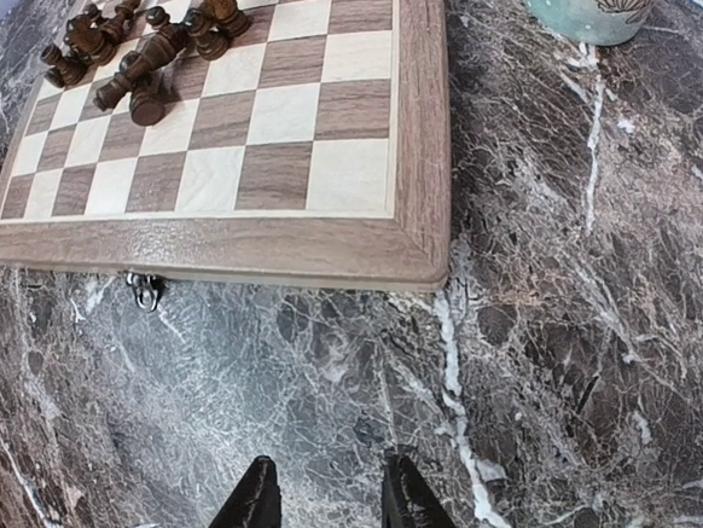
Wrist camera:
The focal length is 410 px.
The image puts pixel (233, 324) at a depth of 17.9 cm.
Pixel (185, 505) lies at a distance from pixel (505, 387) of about 15.4 cm.
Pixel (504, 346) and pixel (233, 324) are 11.6 cm apart.
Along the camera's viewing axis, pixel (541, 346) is 15.1 cm out.
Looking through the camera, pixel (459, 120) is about 18.0 cm away.
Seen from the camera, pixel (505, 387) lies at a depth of 15.1 cm.
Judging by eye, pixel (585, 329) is 14.9 cm from the camera.
